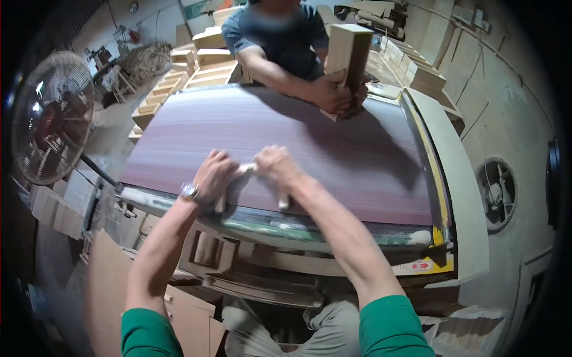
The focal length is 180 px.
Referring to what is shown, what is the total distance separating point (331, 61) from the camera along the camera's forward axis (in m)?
0.360

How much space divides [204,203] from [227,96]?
417 millimetres

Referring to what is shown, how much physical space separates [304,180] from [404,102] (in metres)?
0.524

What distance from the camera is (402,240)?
1.113 ft

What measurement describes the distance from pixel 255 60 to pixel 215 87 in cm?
23.9

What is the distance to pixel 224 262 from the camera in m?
0.675

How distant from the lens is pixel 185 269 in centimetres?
66.2

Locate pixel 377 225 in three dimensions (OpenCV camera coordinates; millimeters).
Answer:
(214, 96, 358)

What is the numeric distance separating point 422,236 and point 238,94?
2.347 ft

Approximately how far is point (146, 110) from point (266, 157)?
1.259 meters

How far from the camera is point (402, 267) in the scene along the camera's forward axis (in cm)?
35.4

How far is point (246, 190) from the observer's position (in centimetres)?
41.5

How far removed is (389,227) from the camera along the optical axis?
0.354 m

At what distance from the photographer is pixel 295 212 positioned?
383 mm

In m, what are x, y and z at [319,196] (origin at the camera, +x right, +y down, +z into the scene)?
(0.067, 0.025, 0.317)

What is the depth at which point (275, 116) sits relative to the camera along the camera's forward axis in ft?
1.645

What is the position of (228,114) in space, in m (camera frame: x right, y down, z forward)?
(-0.160, -0.206, 0.510)

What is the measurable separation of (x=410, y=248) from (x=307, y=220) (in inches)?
10.71
